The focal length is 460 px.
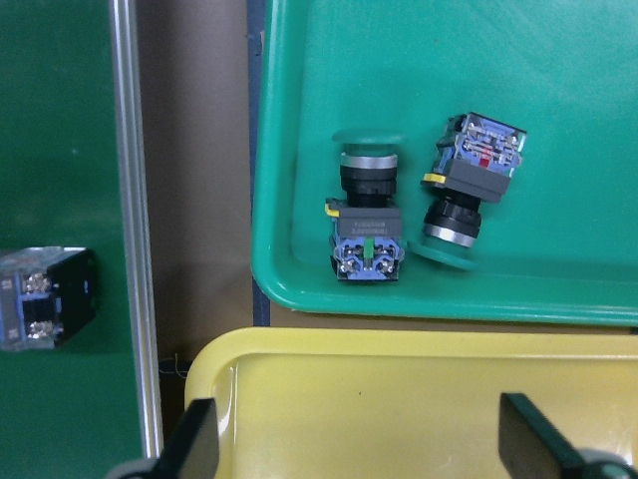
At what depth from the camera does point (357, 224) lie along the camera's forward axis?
23.6 centimetres

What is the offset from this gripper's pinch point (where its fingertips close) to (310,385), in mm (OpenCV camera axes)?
(-19, 30, 119)

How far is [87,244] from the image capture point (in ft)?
0.609

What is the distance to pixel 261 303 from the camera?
0.269 meters

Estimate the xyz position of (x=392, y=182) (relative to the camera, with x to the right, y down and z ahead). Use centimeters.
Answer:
(3.4, -2.7, 23.3)

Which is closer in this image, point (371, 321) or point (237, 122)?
point (237, 122)

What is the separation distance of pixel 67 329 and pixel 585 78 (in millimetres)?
290

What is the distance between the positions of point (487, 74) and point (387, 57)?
0.058m

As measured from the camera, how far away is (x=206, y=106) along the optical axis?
248mm

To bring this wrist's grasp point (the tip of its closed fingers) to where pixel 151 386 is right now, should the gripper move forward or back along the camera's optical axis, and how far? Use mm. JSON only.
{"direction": "forward", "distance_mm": 46}

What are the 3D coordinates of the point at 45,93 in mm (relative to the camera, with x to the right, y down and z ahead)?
(-106, -54, 175)

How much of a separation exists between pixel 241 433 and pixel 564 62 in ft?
0.940

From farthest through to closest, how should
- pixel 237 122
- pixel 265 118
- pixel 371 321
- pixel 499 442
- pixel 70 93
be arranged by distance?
pixel 371 321
pixel 237 122
pixel 265 118
pixel 70 93
pixel 499 442

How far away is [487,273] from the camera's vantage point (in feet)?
0.910

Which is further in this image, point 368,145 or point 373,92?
point 373,92

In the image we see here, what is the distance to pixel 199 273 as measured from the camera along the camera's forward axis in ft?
0.863

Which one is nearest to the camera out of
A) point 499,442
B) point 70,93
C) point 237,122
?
point 499,442

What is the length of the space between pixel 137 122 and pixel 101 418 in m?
0.127

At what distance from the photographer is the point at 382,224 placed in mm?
237

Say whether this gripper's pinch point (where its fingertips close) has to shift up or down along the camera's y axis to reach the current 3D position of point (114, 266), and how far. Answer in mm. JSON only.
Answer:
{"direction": "up", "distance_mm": 48}

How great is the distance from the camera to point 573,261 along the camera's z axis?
281mm

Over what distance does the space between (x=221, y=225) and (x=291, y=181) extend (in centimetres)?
4.7

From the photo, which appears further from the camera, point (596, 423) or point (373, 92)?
point (596, 423)

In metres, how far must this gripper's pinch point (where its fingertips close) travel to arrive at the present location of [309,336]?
0.086

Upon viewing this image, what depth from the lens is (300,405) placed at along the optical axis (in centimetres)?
28.0

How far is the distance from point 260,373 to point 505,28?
240 millimetres

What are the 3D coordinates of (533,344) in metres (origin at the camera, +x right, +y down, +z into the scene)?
(0.117, 0.060, 0.257)
